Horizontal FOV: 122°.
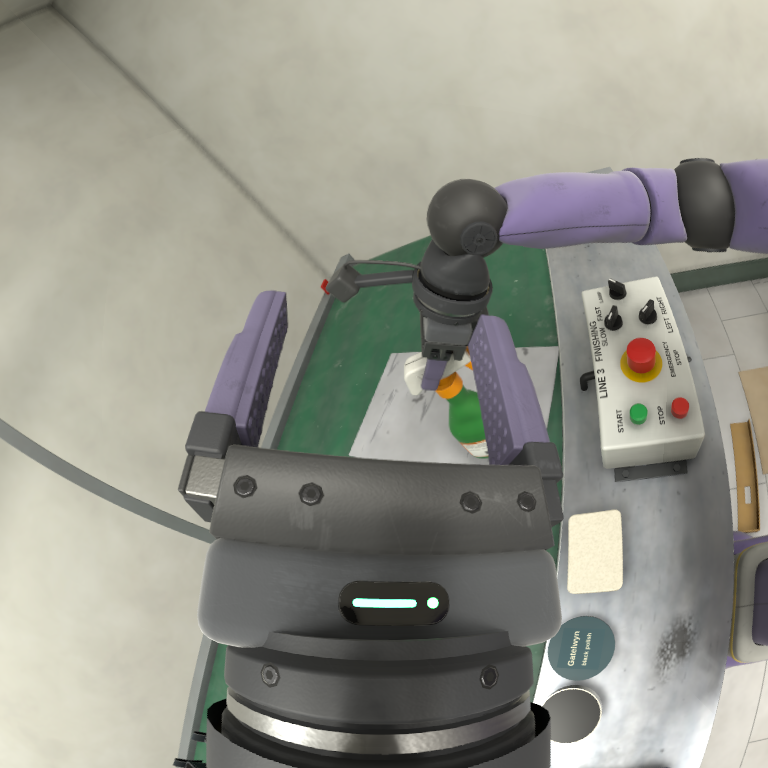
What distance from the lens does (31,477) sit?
0.62 meters

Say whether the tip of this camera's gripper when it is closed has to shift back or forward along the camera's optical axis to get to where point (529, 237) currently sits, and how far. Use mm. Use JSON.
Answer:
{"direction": "forward", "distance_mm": 101}

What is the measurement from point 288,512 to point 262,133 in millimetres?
1509

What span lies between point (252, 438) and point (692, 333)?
59.1cm

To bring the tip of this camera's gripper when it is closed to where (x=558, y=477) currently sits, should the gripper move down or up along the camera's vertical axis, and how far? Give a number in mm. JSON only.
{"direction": "down", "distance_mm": 48}

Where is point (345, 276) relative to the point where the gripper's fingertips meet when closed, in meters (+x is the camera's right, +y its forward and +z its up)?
(-0.033, 0.177, 0.071)

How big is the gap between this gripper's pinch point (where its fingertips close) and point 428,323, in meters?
0.18

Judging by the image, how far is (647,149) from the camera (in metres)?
0.81

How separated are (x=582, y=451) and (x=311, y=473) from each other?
0.46 m

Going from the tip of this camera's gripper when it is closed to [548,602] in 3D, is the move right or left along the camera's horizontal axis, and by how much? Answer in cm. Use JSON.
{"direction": "right", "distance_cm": 3.2}

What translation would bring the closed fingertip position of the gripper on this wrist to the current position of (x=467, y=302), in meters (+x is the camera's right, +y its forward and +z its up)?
(0.067, 0.147, 0.041)

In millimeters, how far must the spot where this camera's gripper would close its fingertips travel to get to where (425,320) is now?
190

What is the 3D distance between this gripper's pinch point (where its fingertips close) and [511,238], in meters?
0.16

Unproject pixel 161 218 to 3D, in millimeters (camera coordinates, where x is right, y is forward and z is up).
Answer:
(-805, 1034, 599)

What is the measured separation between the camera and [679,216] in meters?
0.20

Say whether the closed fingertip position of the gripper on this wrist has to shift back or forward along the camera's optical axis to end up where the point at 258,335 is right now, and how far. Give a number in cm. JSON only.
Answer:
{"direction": "back", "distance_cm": 2.6}

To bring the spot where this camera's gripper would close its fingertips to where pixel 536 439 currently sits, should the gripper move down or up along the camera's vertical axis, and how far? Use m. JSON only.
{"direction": "down", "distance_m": 0.039}

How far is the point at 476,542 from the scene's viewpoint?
6.3cm

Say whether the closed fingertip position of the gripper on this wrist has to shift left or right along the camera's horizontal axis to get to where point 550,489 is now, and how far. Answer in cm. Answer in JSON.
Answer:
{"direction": "right", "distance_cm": 4.4}

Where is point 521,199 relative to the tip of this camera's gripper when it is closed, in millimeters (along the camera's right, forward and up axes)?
(98, 92, 108)
